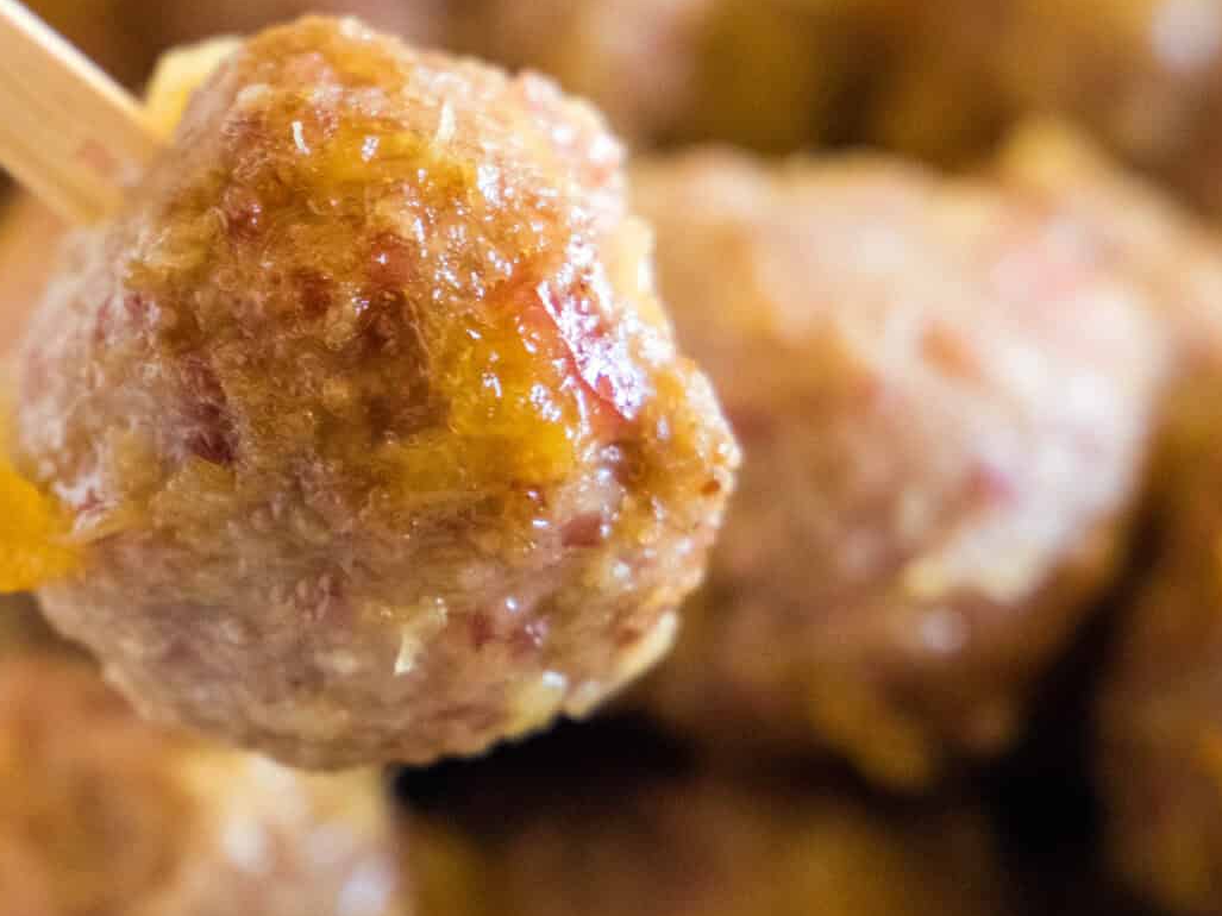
How wide must the gripper open to fit around the meatball at (358,415)?
Just about 3.4 centimetres.

